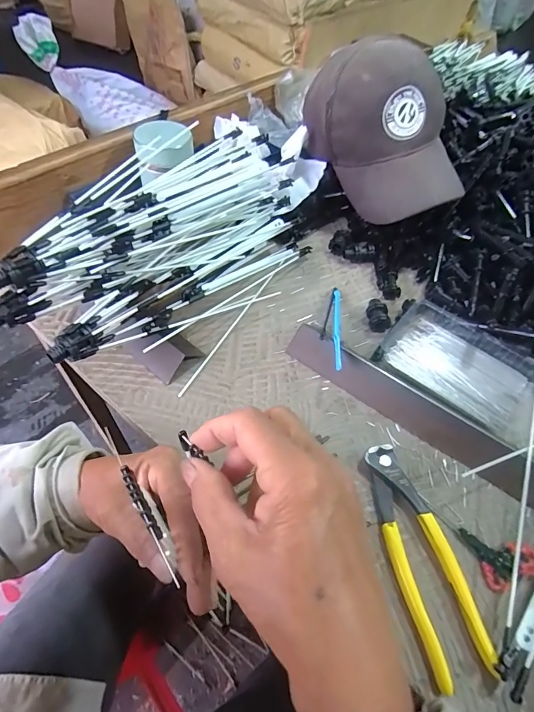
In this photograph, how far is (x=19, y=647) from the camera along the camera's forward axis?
423 mm

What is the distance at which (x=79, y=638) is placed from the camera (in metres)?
0.444

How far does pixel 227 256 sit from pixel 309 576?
344mm

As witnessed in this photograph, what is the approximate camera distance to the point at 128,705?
835mm

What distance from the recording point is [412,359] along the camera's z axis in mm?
421

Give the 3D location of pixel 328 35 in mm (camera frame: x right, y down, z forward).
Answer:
(95, -497, 616)

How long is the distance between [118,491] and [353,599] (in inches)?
6.44

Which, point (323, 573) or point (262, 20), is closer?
point (323, 573)

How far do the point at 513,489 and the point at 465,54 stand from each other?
109.8cm

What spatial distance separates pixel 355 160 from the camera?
0.502 m

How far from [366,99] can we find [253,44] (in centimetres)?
209.5

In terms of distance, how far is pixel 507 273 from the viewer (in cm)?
43.1

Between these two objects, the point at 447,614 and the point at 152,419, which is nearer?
the point at 447,614

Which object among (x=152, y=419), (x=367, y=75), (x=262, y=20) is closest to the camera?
(x=152, y=419)

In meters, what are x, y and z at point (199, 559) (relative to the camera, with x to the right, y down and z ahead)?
(-0.037, 0.113, 0.219)

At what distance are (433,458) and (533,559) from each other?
10.0 centimetres

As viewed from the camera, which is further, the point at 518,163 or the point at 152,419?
the point at 518,163

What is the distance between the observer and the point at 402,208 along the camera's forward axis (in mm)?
473

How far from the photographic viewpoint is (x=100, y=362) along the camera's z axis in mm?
394

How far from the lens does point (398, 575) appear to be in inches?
11.62

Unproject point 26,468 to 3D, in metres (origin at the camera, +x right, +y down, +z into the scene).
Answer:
(-0.167, 0.078, 0.276)

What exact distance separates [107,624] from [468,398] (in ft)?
1.573

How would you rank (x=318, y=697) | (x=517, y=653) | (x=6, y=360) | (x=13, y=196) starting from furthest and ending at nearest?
(x=6, y=360) > (x=13, y=196) > (x=517, y=653) > (x=318, y=697)
